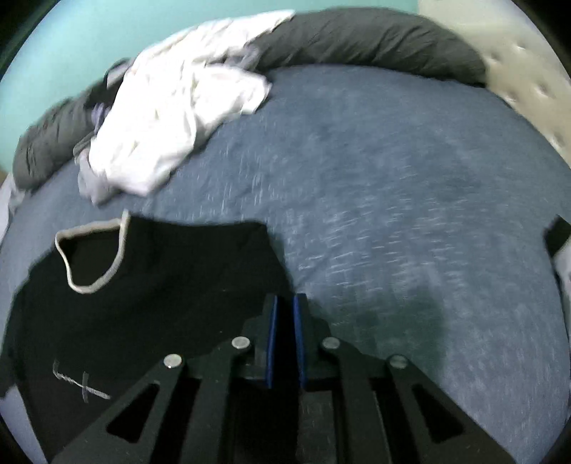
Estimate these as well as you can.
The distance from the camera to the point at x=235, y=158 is 244 millimeters.
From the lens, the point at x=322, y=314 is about 140 millimeters away.
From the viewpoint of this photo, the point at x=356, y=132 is 246 millimeters away.
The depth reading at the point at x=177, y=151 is 244 millimeters.
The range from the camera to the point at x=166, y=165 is 238 millimeters.
